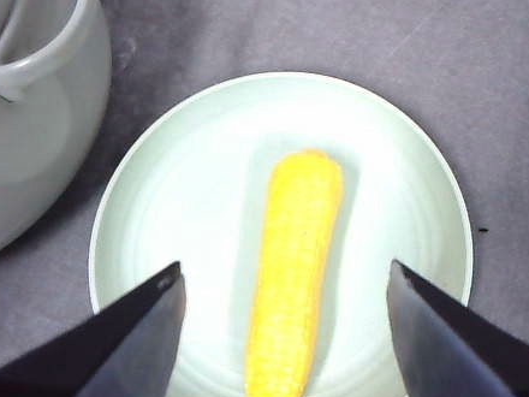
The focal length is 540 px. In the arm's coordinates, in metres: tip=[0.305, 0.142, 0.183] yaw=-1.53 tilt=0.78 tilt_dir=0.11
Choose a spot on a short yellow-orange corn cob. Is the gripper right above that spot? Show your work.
Short yellow-orange corn cob: pixel (293, 280)
Going straight down, the gripper lands at: (303, 338)
Offset right in the image: about -0.005 m
Offset up in the image: about 0.026 m
Image right, in the arm's axes = (cos(yaw), sin(yaw)) = (cos(-1.53), sin(-1.53)) = (0.041, -0.999)
Image up, in the arm's axes = (-sin(yaw), cos(yaw)) = (0.999, 0.041)
Move = offset right * image right + offset up * image up = -0.005 * (0.041, -0.999) + 0.026 * (0.999, 0.041) = (0.026, 0.006) m
Goal = tip + move = (0.305, 0.142) + (0.026, 0.006) = (0.331, 0.148) m
Distance to move = sqrt(0.026^2 + 0.006^2) = 0.027 m
Lined up (within 0.02 m)? 0.027 >= 0.02, so no
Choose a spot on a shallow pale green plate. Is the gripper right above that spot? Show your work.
Shallow pale green plate: pixel (180, 196)
Going straight down, the gripper lands at: (303, 338)
Offset right in the image: about -0.073 m
Offset up in the image: about 0.083 m
Image right, in the arm's axes = (cos(yaw), sin(yaw)) = (cos(-1.53), sin(-1.53)) = (0.041, -0.999)
Image up, in the arm's axes = (-sin(yaw), cos(yaw)) = (0.999, 0.041)
Move = offset right * image right + offset up * image up = -0.073 * (0.041, -0.999) + 0.083 * (0.999, 0.041) = (0.080, 0.076) m
Goal = tip + move = (0.305, 0.142) + (0.080, 0.076) = (0.385, 0.218) m
Distance to move = sqrt(0.080^2 + 0.076^2) = 0.110 m
Lined up (within 0.02 m)? 0.110 >= 0.02, so no
